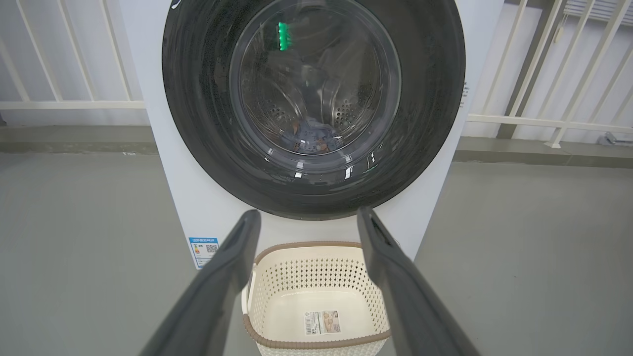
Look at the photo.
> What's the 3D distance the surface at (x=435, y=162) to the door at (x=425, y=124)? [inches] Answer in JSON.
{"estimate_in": 4.4}
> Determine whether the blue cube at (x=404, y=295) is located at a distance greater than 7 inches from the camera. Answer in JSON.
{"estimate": null}
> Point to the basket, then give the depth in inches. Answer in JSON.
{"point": [316, 267], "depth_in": 22.1}
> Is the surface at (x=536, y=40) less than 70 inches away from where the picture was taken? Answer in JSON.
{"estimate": true}
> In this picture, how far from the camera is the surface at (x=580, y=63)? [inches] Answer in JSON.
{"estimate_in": 41.1}
